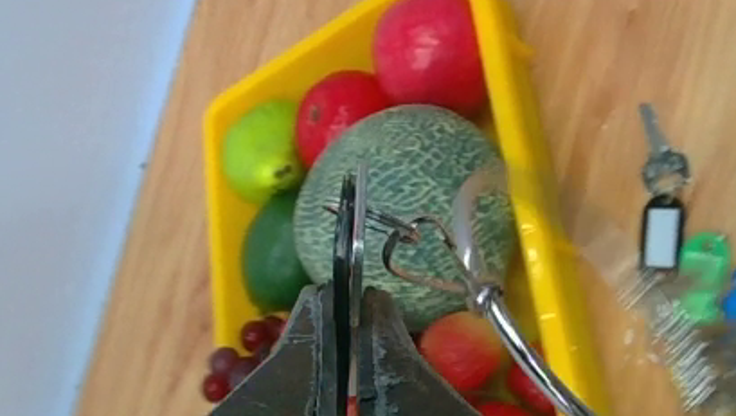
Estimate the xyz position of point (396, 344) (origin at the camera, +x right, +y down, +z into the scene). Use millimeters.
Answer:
(4, 19, 111)

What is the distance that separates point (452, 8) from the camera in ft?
1.447

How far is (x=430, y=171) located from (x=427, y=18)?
113mm

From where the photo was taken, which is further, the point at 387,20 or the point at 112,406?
the point at 112,406

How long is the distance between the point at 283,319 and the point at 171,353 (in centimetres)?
19.9

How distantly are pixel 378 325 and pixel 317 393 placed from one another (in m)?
0.028

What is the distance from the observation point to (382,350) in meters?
0.107

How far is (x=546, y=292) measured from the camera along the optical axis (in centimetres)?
36.5

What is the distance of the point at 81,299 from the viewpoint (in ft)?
2.444

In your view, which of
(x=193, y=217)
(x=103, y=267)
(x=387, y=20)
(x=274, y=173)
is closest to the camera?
(x=387, y=20)

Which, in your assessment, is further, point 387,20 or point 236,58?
point 236,58

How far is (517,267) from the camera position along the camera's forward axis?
1.369 ft

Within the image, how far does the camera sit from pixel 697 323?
37.3 centimetres

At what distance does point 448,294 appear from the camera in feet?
1.254

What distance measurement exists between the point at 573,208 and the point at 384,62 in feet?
0.445

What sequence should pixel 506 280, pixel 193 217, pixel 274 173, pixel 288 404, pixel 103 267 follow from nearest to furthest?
pixel 288 404 < pixel 506 280 < pixel 274 173 < pixel 193 217 < pixel 103 267

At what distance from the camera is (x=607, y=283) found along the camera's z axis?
0.414 metres

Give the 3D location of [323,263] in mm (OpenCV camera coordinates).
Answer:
(-23, 28, 392)

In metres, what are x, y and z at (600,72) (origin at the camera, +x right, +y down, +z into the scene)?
(0.131, -0.076, 0.442)

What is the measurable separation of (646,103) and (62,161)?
0.516 metres

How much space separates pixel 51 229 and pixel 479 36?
0.470 m

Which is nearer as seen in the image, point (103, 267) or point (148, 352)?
point (148, 352)

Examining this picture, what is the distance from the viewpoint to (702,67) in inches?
15.89
